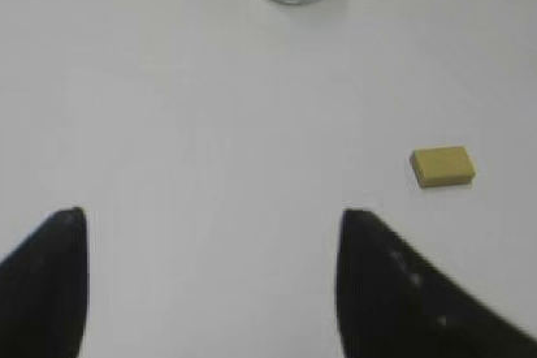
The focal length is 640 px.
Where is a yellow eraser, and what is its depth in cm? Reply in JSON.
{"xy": [437, 165], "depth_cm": 38.8}
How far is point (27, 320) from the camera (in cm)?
8.6
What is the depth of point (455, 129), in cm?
41.8
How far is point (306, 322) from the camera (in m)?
0.339
